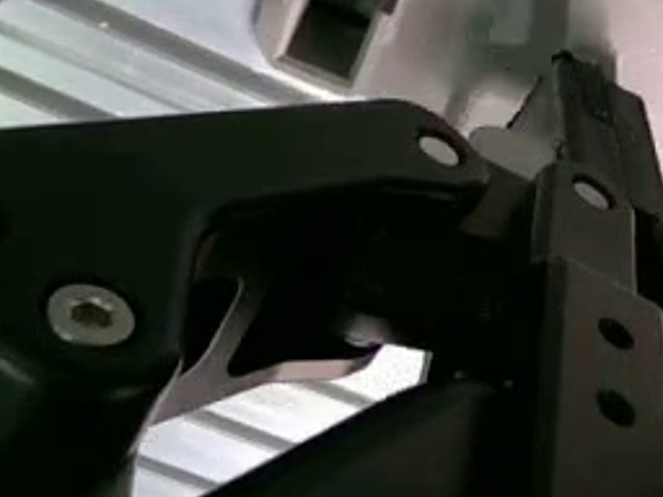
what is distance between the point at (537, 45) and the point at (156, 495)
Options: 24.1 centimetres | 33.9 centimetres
33.9 centimetres
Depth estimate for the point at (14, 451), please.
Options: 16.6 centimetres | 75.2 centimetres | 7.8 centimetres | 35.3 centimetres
7.8 centimetres
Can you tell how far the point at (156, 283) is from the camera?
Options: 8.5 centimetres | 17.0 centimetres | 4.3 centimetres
8.5 centimetres
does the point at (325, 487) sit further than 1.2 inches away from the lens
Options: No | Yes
Yes
